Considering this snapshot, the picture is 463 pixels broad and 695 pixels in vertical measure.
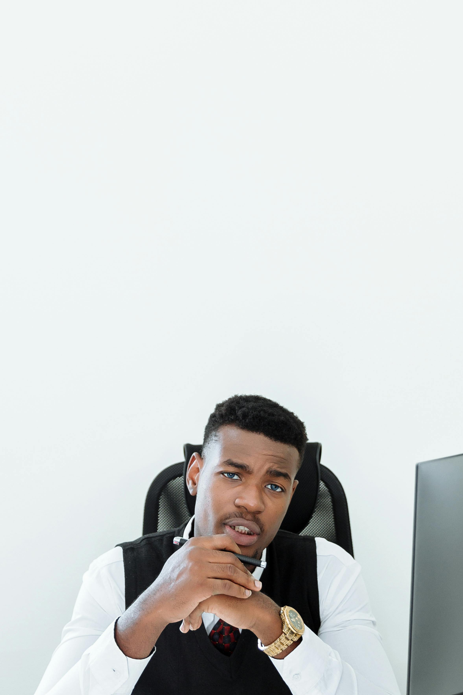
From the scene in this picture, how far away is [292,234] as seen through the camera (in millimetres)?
2389

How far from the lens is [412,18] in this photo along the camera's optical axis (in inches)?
93.5

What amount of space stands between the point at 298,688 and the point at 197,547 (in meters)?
0.26

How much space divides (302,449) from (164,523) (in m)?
0.31

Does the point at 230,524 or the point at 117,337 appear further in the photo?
the point at 117,337

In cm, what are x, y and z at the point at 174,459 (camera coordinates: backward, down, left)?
(-240, 28, 14)

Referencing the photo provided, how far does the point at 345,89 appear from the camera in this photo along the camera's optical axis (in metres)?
2.38

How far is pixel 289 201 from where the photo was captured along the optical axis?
2387mm

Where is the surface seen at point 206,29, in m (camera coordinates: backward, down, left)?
(-2.37, -0.82, 0.06)

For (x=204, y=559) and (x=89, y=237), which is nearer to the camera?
(x=204, y=559)

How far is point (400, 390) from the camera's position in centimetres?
240

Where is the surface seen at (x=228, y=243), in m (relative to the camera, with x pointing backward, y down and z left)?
(-2.39, -0.27, 0.01)

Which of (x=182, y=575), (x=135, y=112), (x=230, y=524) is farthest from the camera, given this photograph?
(x=135, y=112)

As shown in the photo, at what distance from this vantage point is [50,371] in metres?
2.38

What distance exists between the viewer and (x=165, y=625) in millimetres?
1442

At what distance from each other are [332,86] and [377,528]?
3.70ft

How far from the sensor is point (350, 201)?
239 cm

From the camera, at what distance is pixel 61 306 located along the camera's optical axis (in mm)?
2382

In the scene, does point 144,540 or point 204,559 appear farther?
point 144,540

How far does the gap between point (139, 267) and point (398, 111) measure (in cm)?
78

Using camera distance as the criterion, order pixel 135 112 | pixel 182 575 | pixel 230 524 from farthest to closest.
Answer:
pixel 135 112, pixel 230 524, pixel 182 575

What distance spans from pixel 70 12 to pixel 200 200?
586mm

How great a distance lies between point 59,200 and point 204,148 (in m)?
0.39
